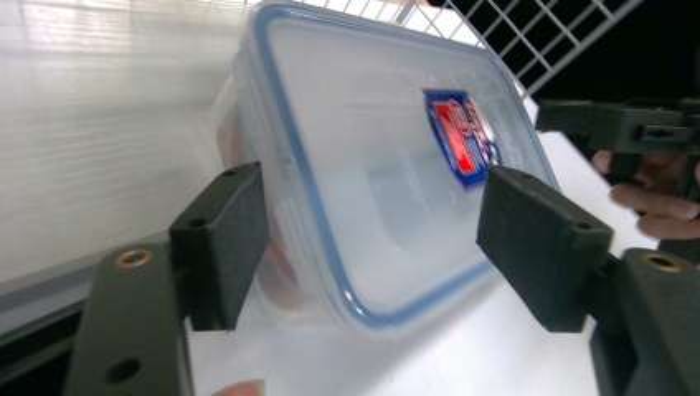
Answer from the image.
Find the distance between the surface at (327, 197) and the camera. roughly 4.2in
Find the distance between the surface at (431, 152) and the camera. roughly 6.4in
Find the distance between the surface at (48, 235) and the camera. roughly 5.0in
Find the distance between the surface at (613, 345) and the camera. roughly 2.6in
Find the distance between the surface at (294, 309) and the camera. roughly 6.7in
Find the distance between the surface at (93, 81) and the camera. roughly 6.6in
